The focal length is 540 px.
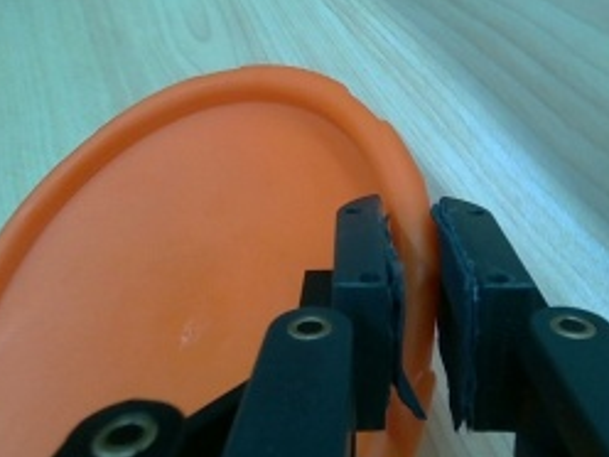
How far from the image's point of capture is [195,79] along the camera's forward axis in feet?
0.557

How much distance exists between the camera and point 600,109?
0.485 feet

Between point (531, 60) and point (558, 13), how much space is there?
0.076ft

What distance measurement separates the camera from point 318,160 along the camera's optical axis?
0.140 m

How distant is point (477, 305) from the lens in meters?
0.071

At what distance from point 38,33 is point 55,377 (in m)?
0.175

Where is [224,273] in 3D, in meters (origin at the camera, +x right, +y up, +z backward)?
(-0.019, -0.011, -0.137)

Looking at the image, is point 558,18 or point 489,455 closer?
point 489,455

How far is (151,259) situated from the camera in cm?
15.1

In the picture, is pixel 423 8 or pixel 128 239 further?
pixel 423 8

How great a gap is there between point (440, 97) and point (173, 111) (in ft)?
0.278

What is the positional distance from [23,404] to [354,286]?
3.96 inches

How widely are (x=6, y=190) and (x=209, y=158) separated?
9.0 cm

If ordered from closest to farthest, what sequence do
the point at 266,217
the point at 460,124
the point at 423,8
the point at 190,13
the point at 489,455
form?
1. the point at 489,455
2. the point at 266,217
3. the point at 460,124
4. the point at 423,8
5. the point at 190,13

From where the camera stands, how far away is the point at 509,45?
0.168 m

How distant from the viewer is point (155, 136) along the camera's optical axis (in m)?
0.173

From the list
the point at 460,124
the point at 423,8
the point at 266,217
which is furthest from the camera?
the point at 423,8

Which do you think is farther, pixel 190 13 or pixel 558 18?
pixel 190 13

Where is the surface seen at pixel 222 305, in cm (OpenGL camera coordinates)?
(-1.9, -1.8, -13.2)

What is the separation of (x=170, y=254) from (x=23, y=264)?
0.169 feet

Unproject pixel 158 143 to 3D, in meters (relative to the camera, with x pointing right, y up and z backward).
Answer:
(-0.045, 0.027, -0.172)

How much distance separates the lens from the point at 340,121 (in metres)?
0.135

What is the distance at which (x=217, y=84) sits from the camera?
0.545ft
